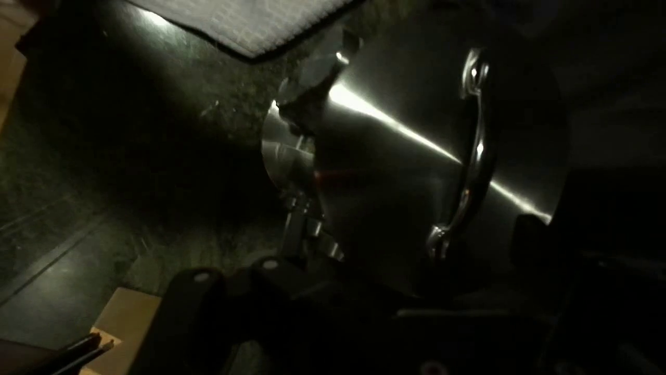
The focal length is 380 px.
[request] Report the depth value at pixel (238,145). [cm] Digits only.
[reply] 52.8
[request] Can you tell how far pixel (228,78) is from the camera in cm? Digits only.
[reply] 51.0
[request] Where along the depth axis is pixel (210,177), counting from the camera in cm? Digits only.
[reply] 52.5
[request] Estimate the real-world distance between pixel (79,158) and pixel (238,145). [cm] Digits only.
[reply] 19.4
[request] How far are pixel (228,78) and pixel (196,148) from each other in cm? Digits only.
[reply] 10.4
